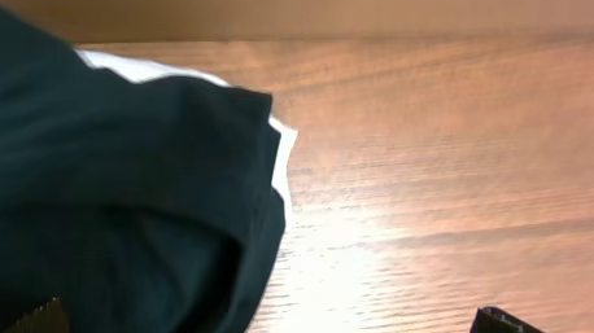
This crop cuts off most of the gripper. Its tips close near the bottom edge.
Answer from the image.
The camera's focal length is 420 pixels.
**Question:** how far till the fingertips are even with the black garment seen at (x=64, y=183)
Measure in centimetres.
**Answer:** 8.2 centimetres

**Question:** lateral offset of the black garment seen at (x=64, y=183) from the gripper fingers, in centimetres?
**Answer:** left: 8.4 centimetres

